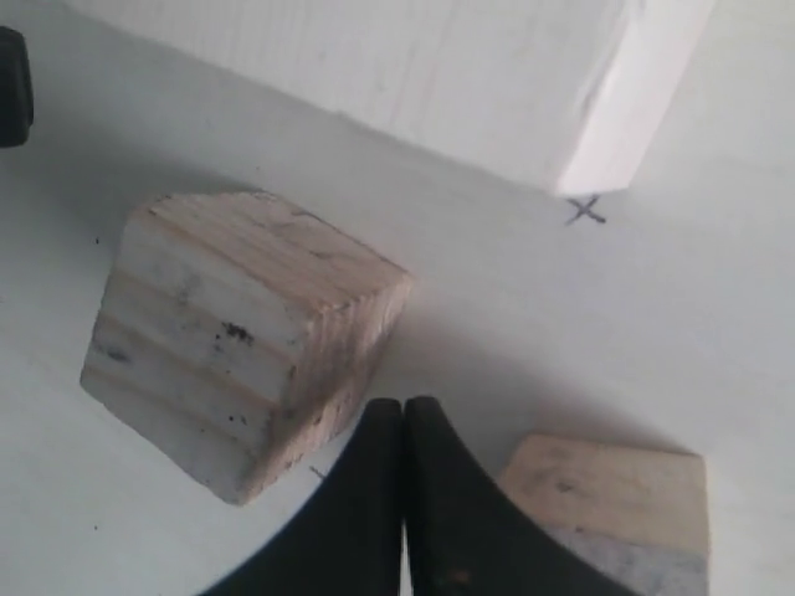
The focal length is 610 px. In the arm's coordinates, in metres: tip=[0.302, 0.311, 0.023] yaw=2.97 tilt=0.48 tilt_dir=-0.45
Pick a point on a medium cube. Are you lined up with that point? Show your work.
Medium cube: at (237, 337)
Going straight down, the gripper lands at: (471, 375)
Error right in the picture ≈ -0.035 m
Error up in the picture ≈ 0.019 m
Picture right, in the arm's axes = (cos(yaw), sin(yaw)) = (cos(2.97), sin(2.97)) = (-0.985, 0.171)
Picture up, in the arm's axes = (-sin(yaw), cos(yaw)) = (-0.171, -0.985)
Move = error right × picture right + error up × picture up = -0.035 × (-0.985, 0.171) + 0.019 × (-0.171, -0.985) = (0.031, -0.025) m
Target = tip + move = (0.302, 0.311) + (0.031, -0.025) = (0.333, 0.286) m
Length of the move = √(0.031² + (-0.025)²) = 0.040 m
Lined up (within 0.02 m)? 0.040 ≥ 0.02, so no
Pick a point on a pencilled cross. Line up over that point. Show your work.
Pencilled cross: at (585, 211)
Going straight down, the gripper lands at: (471, 375)
Error right in the picture ≈ 0.024 m
Error up in the picture ≈ 0.044 m
Picture right, in the arm's axes = (cos(yaw), sin(yaw)) = (cos(2.97), sin(2.97)) = (-0.985, 0.171)
Picture up, in the arm's axes = (-sin(yaw), cos(yaw)) = (-0.171, -0.985)
Move = error right × picture right + error up × picture up = 0.024 × (-0.985, 0.171) + 0.044 × (-0.171, -0.985) = (-0.031, -0.039) m
Target = tip + move = (0.302, 0.311) + (-0.031, -0.039) = (0.271, 0.272) m
Length of the move = √((-0.031)² + (-0.039)²) = 0.050 m
Lined up before moving (within 0.02 m)? 0.050 ≥ 0.02, so no
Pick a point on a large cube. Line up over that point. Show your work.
Large cube: at (410, 73)
Going straight down, the gripper lands at: (471, 375)
Error right in the picture ≈ 0.015 m (measured in the arm's xy plane; from this camera angle, the point appears left of the landing spot)
Error up in the picture ≈ 0.067 m
Picture right, in the arm's axes = (cos(yaw), sin(yaw)) = (cos(2.97), sin(2.97)) = (-0.985, 0.171)
Picture up, in the arm's axes = (-sin(yaw), cos(yaw)) = (-0.171, -0.985)
Move = error right × picture right + error up × picture up = 0.015 × (-0.985, 0.171) + 0.067 × (-0.171, -0.985) = (-0.026, -0.063) m
Target = tip + move = (0.302, 0.311) + (-0.026, -0.063) = (0.276, 0.248) m
Length of the move = √((-0.026)² + (-0.063)²) = 0.068 m
Lined up before moving (within 0.02 m)? 0.068 ≥ 0.02, so no
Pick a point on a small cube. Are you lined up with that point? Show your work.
Small cube: at (616, 509)
Going straight down, the gripper lands at: (471, 375)
Error right in the picture ≈ 0.039 m
Error up in the picture ≈ -0.007 m
Picture right, in the arm's axes = (cos(yaw), sin(yaw)) = (cos(2.97), sin(2.97)) = (-0.985, 0.171)
Picture up, in the arm's axes = (-sin(yaw), cos(yaw)) = (-0.171, -0.985)
Move = error right × picture right + error up × picture up = 0.039 × (-0.985, 0.171) + (-0.007) × (-0.171, -0.985) = (-0.037, 0.014) m
Target = tip + move = (0.302, 0.311) + (-0.037, 0.014) = (0.265, 0.325) m
Length of the move = √((-0.037)² + 0.014²) = 0.040 m
Lined up (within 0.02 m)? 0.040 ≥ 0.02, so no
